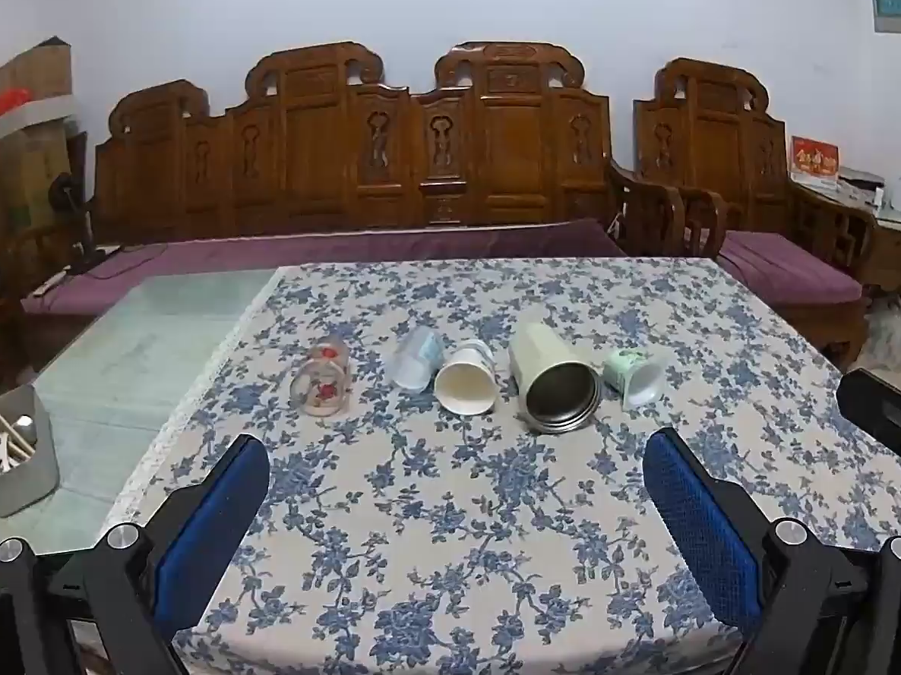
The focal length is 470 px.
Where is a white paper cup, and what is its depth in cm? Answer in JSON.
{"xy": [468, 377], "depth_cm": 52.9}
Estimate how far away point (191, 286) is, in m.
0.908
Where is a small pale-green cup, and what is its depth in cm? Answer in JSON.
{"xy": [637, 375], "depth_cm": 52.5}
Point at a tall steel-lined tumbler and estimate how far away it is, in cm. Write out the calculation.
Position in the image: (554, 375)
Endpoints: (519, 409), (573, 351)
Size in the image = √((573 − 519)² + (409 − 351)²) = 79 px
Real size ≈ 8.6 cm
Depth = focal length × real size ÷ size in the image = 470 × 8.6 ÷ 79 = 51.2 cm
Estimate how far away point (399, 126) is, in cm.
153.2
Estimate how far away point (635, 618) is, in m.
0.292
